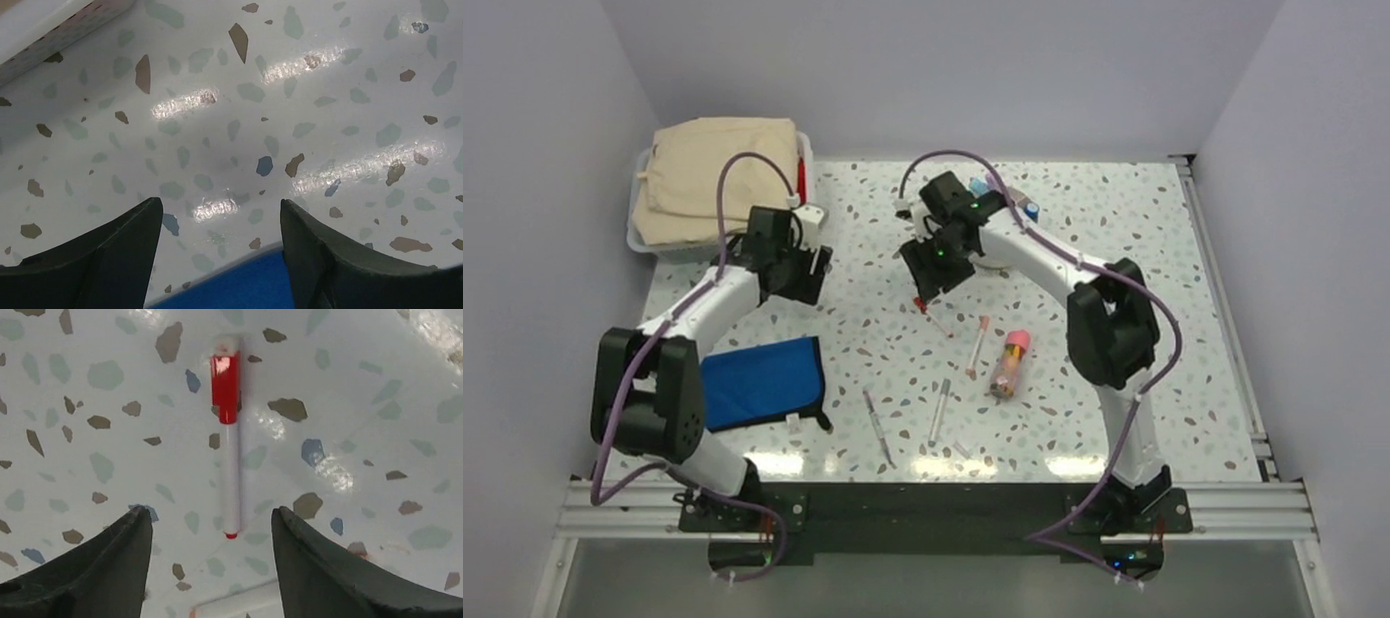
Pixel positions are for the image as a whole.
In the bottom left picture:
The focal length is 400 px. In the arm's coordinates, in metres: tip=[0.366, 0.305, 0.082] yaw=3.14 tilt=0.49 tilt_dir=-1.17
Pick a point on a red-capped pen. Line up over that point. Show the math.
Red-capped pen: at (227, 433)
Going straight down, the gripper lands at: (236, 447)
Gap right in the image ≈ -0.005 m
Gap up in the image ≈ 0.007 m
Image right, in the arm's axes = (cos(yaw), sin(yaw)) = (cos(3.14), sin(3.14)) = (-1.000, 0.002)
Image up, in the arm's axes = (-sin(yaw), cos(yaw)) = (-0.002, -1.000)
Move = gap right × image right + gap up × image up = -0.005 × (-1.000, 0.002) + 0.007 × (-0.002, -1.000) = (0.005, -0.007) m
Target = tip + move = (0.366, 0.305) + (0.005, -0.007) = (0.371, 0.298) m
Distance to move = √(0.005² + (-0.007)²) = 0.009 m
Already lined up (within 0.02 m)? 0.009 < 0.02, so yes
